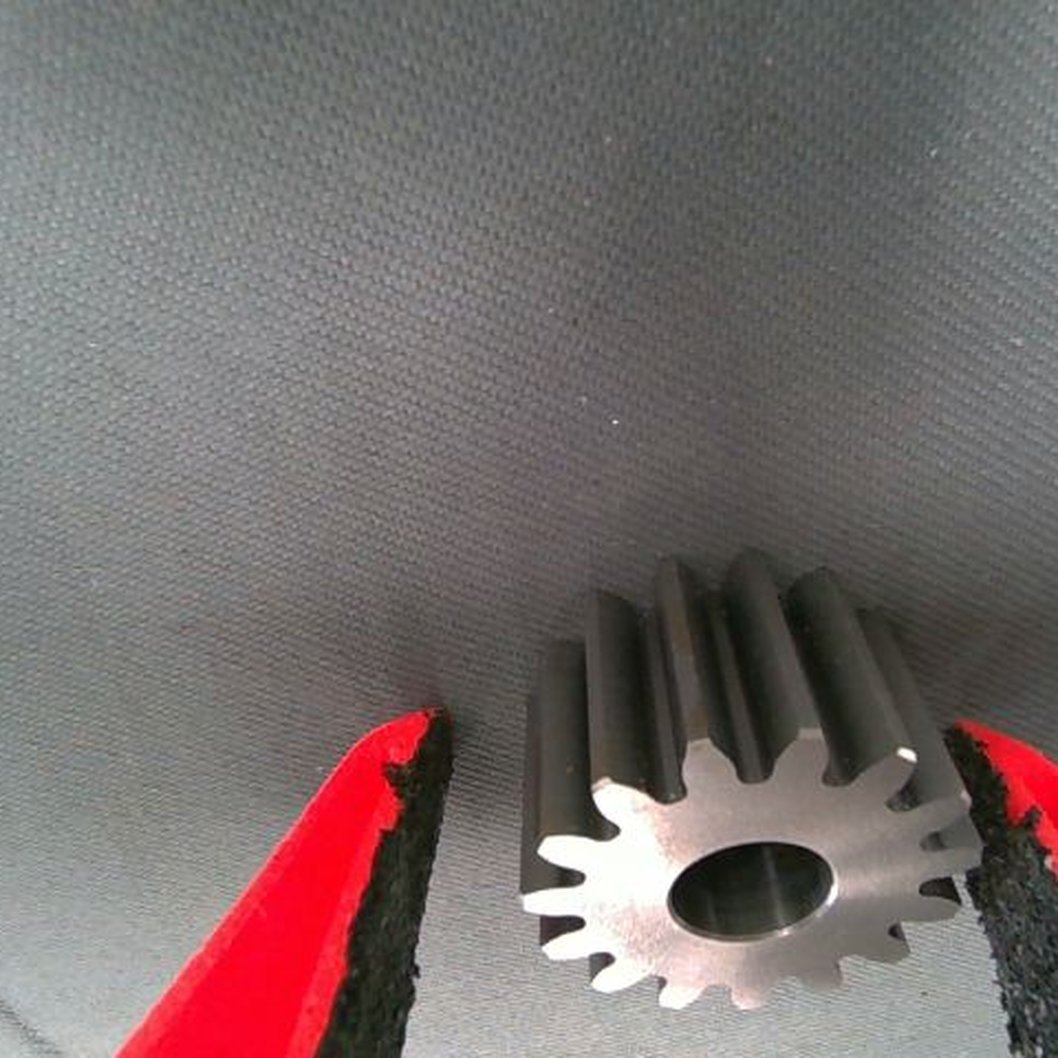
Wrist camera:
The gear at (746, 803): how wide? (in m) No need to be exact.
0.04m.

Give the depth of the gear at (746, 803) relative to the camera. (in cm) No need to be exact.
7cm.

